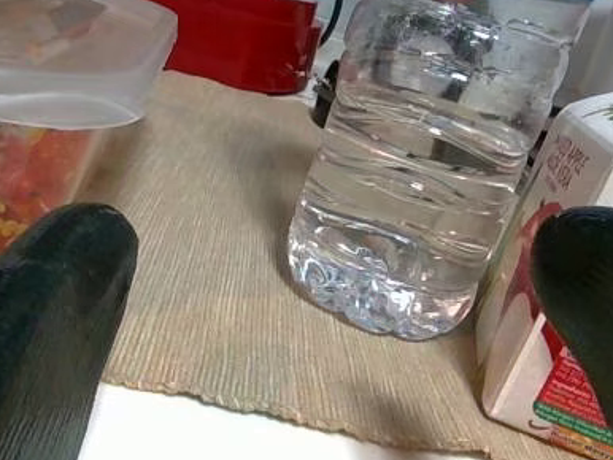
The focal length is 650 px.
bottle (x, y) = (470,81)
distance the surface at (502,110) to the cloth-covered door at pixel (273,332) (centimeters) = not in frame
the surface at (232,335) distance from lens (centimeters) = 16.0
